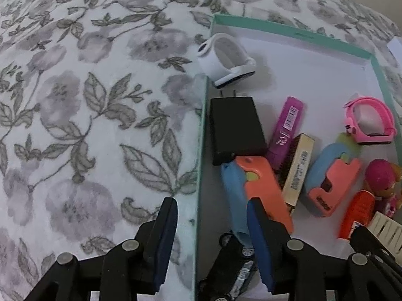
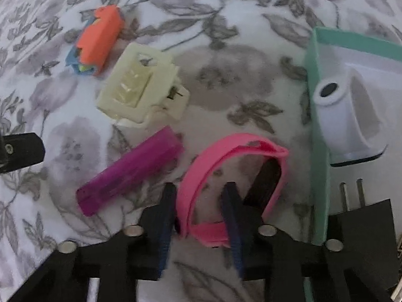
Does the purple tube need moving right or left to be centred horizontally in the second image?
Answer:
right
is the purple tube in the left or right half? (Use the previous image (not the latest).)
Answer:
right
